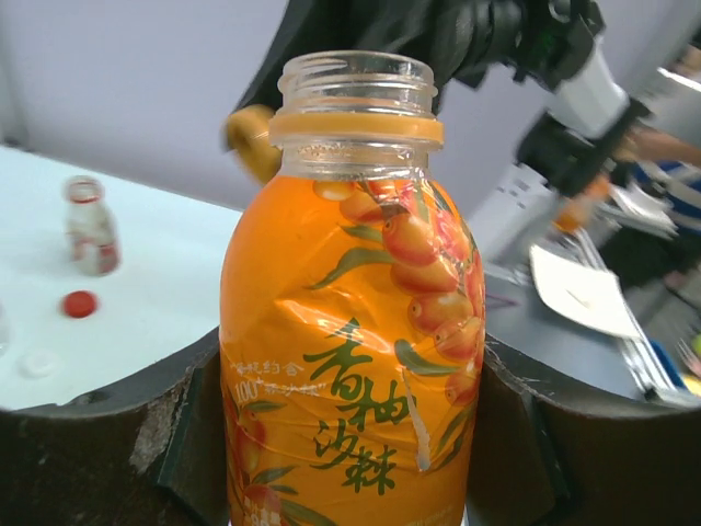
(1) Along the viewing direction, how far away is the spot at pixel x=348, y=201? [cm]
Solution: 9.4 centimetres.
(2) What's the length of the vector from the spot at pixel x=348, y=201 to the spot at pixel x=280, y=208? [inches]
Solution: 0.6 inches.
